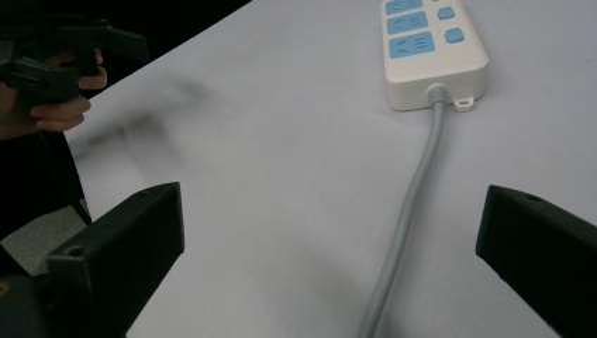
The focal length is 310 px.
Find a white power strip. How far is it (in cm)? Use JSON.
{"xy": [434, 52], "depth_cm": 23.4}
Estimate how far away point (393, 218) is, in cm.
18.4
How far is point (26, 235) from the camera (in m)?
1.281
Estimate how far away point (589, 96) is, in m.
0.195
